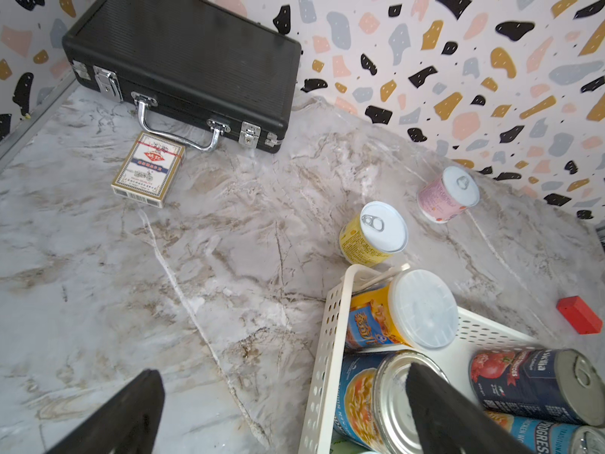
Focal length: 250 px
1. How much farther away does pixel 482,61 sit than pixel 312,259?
Around 10.0 cm.
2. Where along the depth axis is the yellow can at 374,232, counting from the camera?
Around 35.1 cm.
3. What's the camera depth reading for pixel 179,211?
Around 32.5 cm.
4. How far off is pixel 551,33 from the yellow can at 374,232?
Around 40.6 cm.
